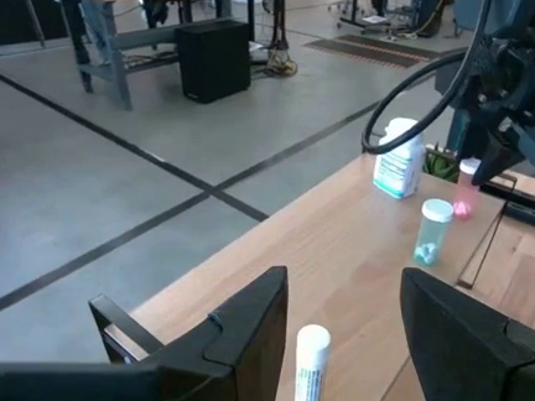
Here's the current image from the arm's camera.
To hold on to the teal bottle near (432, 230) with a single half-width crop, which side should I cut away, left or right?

left

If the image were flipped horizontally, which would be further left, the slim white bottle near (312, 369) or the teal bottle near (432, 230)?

the teal bottle

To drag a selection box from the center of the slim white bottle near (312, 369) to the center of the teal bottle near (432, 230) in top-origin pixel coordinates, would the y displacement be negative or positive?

negative

